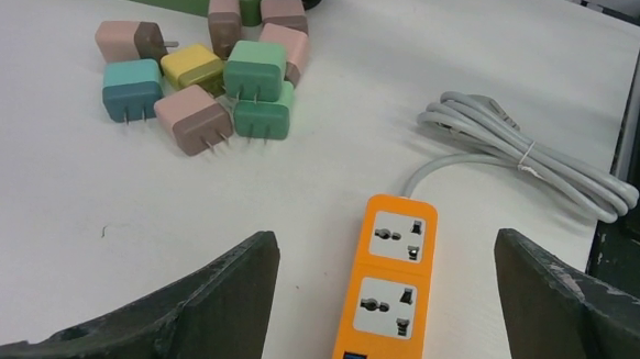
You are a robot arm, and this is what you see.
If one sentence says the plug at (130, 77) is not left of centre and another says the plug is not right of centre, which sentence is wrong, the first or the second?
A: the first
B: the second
A
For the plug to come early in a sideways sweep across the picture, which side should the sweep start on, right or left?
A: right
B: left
B
